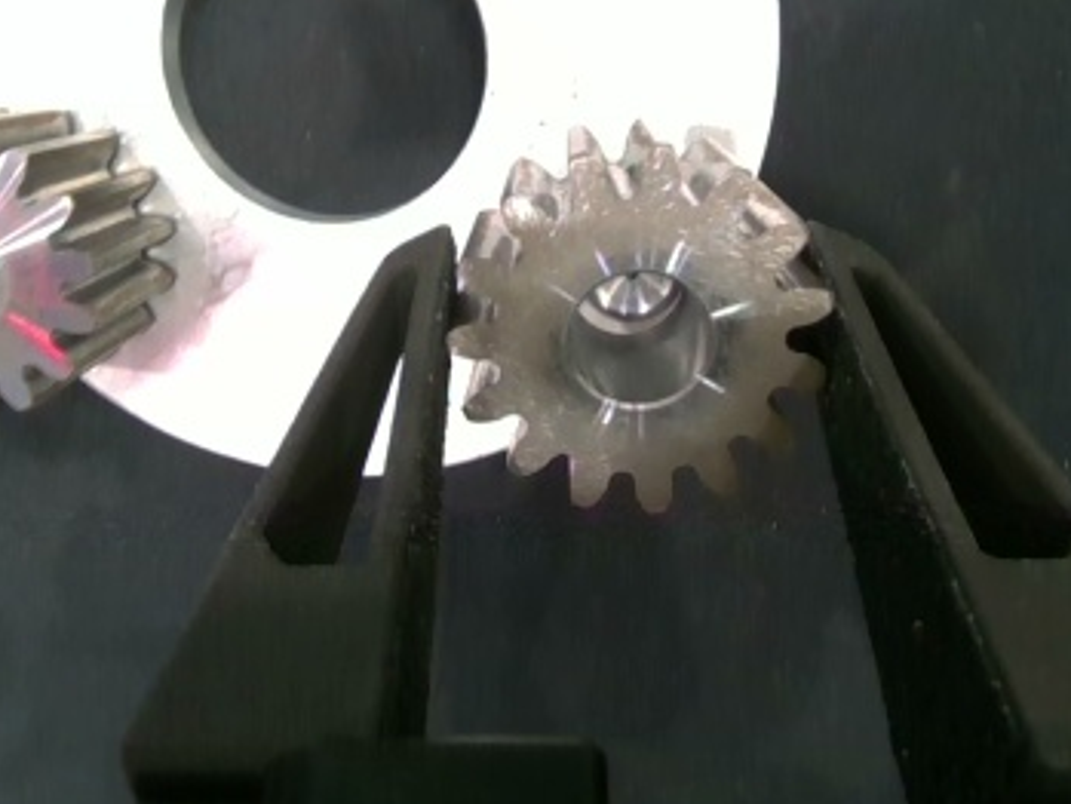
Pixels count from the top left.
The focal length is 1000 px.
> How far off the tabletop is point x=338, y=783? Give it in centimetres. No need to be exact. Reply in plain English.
Relative to the tabletop, the height of point x=338, y=783 is 11 centimetres.
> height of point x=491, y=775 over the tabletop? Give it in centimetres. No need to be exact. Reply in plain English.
Point x=491, y=775 is 11 centimetres above the tabletop.
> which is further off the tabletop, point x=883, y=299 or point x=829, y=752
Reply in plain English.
The one that's higher is point x=883, y=299.
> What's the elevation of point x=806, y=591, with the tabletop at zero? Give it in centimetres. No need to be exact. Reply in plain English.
Point x=806, y=591 is 0 centimetres above the tabletop.
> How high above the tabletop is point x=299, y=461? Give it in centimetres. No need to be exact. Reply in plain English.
Point x=299, y=461 is 8 centimetres above the tabletop.
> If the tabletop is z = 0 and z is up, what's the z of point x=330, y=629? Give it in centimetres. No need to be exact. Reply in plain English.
Point x=330, y=629 is 10 centimetres above the tabletop.
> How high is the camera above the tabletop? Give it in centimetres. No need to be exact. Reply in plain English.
The camera is 16 centimetres above the tabletop.
